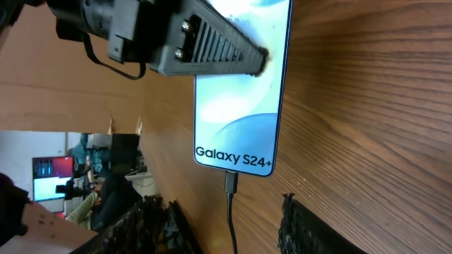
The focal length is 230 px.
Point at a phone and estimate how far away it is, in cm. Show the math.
Position in the image: (237, 99)
Edges: (195, 79), (282, 88)
Size in pixels = √((282 − 195)² + (88 − 79)²) = 87 px
Actual size ≈ 7.4 cm
Depth = focal length × actual size / size in pixels = 230 × 7.4 / 87 = 19.6 cm
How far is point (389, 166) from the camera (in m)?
0.208
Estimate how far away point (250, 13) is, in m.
0.171
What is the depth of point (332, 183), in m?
0.251
